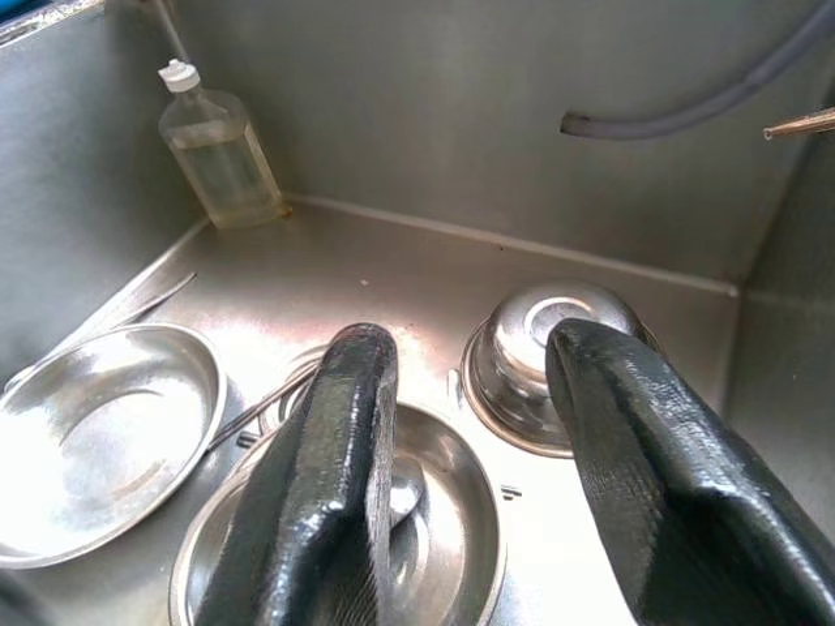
Prompt: How wide is the bottle, so I know how far to open the claw? Answer in mm. A rough figure will do. Say it as you would aloud.
Response: seventy-nine millimetres

Prompt: I'm curious how long the bottle is. Answer in mm. A rough figure will do. Say it as you would aloud.
Response: one hundred seventy-one millimetres

